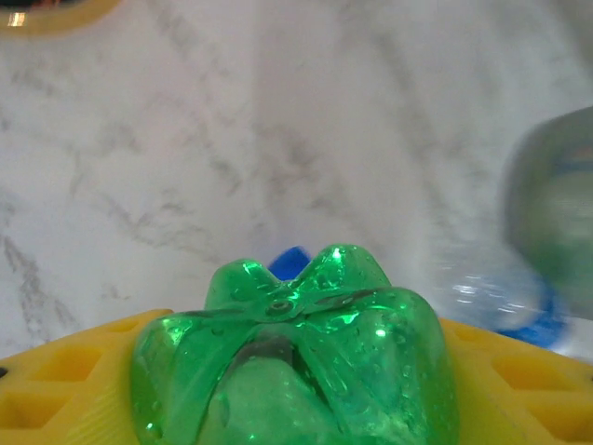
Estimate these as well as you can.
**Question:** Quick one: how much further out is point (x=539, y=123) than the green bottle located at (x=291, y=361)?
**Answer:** 32.6 cm

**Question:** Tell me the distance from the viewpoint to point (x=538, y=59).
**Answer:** 38.5 cm

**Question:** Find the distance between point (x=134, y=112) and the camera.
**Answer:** 22.2 cm

